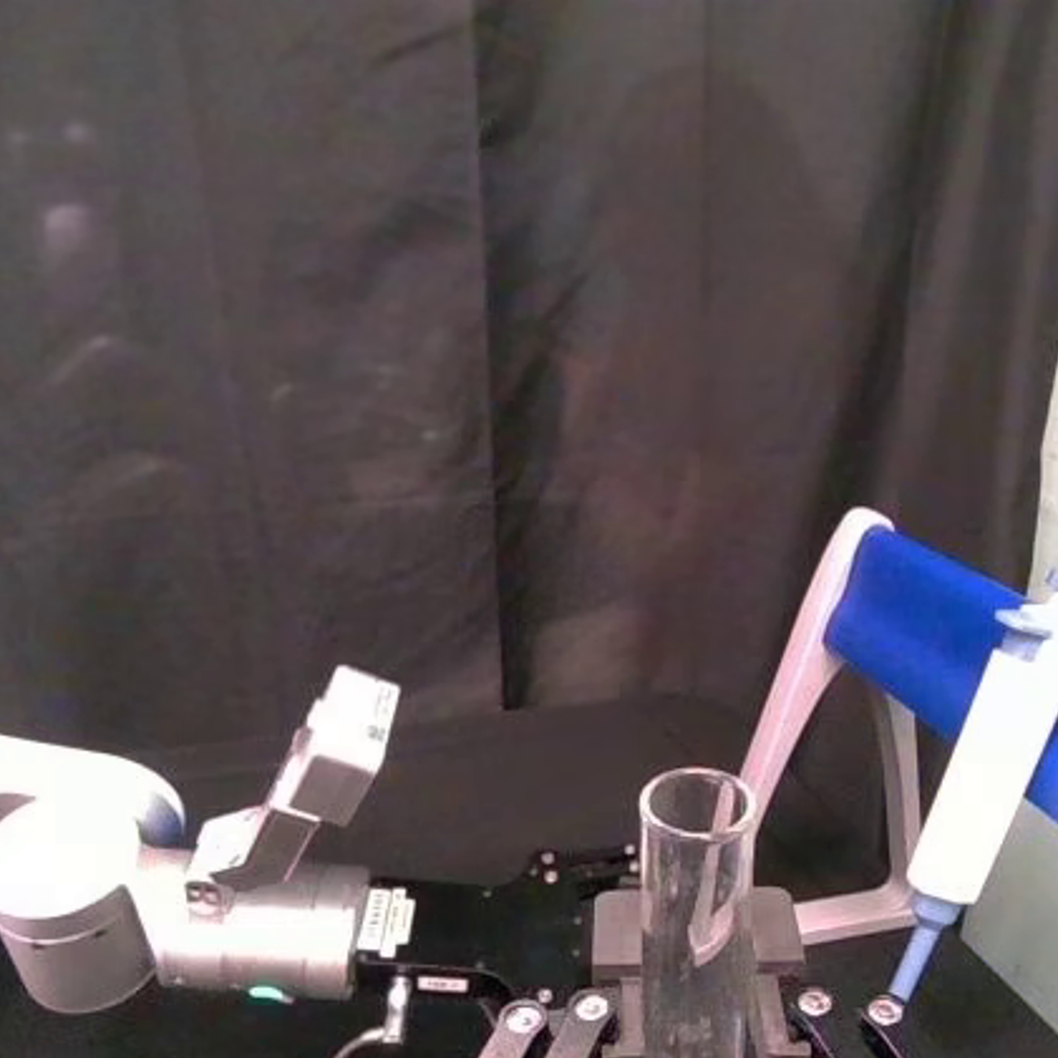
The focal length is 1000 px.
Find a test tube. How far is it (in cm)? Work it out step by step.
Pixel: (696, 809)
Opposite edges: (643, 947), (751, 947)
Apparent size = 751 - 643 = 108 px
Physical size ~ 1.5 cm
Depth = focal length * physical size / apparent size = 1000 * 1.5 / 108 = 13.9 cm
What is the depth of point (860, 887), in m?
0.673
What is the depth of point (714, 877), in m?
0.133
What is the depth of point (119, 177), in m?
0.657
